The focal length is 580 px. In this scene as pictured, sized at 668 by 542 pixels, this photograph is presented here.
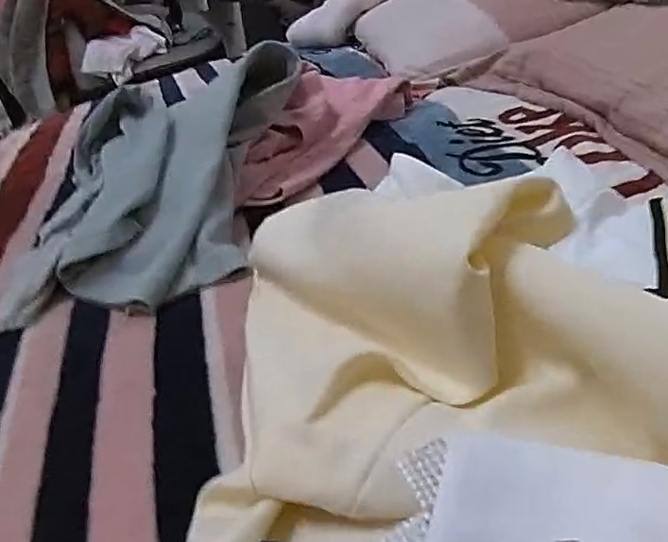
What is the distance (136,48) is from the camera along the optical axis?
1.68 metres

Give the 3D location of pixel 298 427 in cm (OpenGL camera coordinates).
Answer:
(-1.4, -5.6, -20.5)

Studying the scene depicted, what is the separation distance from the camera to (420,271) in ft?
0.69

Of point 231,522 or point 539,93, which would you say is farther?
point 539,93

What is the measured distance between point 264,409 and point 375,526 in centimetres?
6.4

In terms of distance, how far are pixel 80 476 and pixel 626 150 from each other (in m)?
0.48

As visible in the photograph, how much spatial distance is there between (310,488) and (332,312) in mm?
87

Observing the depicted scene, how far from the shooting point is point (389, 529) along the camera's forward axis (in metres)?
0.19

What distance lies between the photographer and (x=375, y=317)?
0.753 ft

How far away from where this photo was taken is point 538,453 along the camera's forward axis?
16.7cm

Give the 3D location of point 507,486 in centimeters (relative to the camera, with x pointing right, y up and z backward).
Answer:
(5.2, -6.4, -16.0)

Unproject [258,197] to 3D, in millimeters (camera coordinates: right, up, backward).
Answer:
(-61, 60, -462)

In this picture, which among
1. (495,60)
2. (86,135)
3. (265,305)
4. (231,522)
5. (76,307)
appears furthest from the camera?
(495,60)

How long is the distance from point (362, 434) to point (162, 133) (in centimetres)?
34.5

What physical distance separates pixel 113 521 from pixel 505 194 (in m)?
0.21

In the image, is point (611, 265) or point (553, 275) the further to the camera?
point (611, 265)

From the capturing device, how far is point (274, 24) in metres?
2.23

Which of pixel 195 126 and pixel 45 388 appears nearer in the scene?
pixel 45 388

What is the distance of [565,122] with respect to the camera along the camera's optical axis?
52.9cm

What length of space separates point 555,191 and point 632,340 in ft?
0.22

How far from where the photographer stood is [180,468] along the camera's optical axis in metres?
0.25

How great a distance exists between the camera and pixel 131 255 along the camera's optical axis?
1.281ft

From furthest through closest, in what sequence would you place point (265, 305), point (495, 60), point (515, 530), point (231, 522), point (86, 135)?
point (495, 60) > point (86, 135) > point (265, 305) > point (231, 522) > point (515, 530)
